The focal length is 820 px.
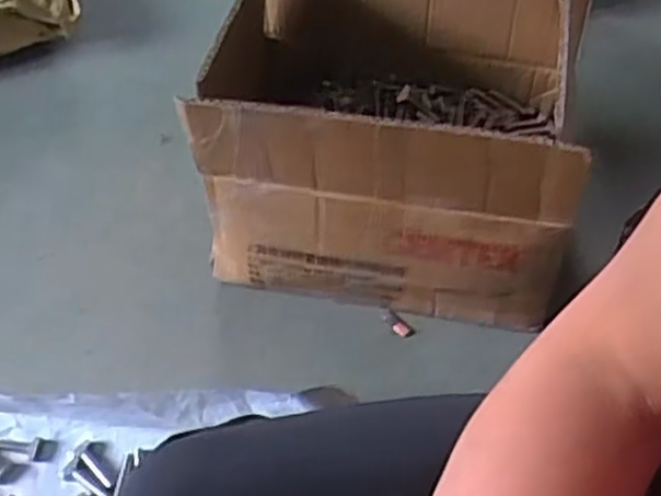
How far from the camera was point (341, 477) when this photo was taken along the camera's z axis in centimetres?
40.7

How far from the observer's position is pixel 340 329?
848 mm

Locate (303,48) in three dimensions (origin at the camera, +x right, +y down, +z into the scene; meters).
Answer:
(-0.029, -0.220, 0.903)

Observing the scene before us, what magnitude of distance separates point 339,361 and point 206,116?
0.990 feet

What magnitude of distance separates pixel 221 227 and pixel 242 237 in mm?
27

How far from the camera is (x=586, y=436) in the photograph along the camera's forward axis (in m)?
0.346

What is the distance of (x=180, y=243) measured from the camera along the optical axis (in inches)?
36.58

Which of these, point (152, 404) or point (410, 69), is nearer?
point (152, 404)

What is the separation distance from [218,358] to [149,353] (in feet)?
0.236

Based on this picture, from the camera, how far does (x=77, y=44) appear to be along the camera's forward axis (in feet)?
3.620

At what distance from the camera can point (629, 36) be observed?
3.662 ft

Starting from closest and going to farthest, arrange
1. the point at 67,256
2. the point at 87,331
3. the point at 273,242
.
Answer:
the point at 273,242, the point at 87,331, the point at 67,256

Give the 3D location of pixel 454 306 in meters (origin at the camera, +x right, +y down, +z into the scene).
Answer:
(0.124, 0.058, 0.812)

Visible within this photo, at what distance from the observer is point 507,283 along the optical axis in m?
0.759

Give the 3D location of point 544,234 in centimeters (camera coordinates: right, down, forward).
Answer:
(18.8, -1.2, 71.1)

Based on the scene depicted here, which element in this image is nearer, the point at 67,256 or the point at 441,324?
the point at 441,324

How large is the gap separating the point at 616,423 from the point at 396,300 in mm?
484

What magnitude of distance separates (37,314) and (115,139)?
0.272m

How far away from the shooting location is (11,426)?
0.793 metres

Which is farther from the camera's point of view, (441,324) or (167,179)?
(167,179)

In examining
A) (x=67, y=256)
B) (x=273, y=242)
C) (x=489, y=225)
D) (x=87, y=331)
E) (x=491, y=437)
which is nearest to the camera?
(x=491, y=437)

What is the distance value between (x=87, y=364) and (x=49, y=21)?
493mm

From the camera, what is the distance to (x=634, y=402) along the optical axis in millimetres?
351
